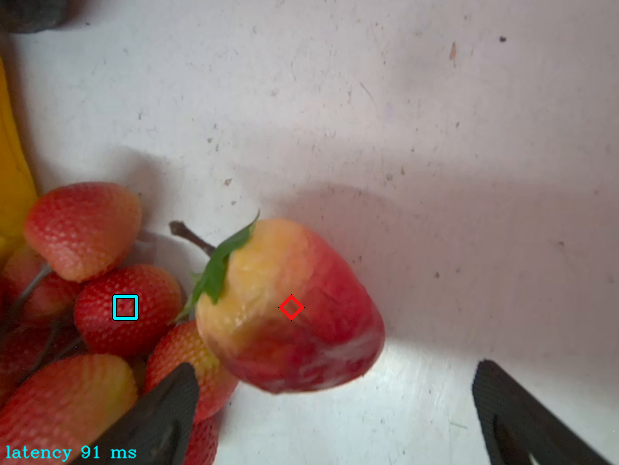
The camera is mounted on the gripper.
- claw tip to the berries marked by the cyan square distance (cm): 8.7
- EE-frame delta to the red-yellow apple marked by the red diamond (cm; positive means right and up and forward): -1.2, 1.8, 1.0
